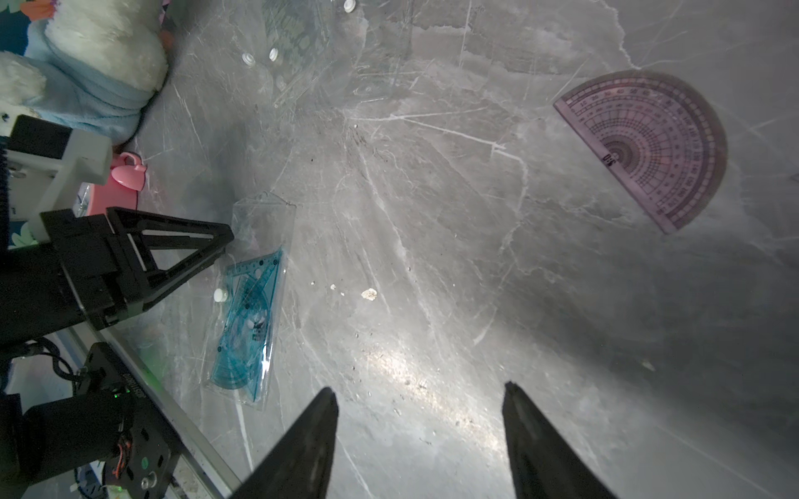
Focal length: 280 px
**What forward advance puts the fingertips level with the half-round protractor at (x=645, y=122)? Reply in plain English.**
Looks like 114 millimetres.

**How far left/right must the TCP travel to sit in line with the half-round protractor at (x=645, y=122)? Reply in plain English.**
It's 135 millimetres to the right.

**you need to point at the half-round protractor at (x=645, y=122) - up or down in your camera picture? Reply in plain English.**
The gripper should go up.

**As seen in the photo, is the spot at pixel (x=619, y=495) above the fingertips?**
No.

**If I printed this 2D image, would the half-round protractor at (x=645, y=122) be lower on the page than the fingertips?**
No.

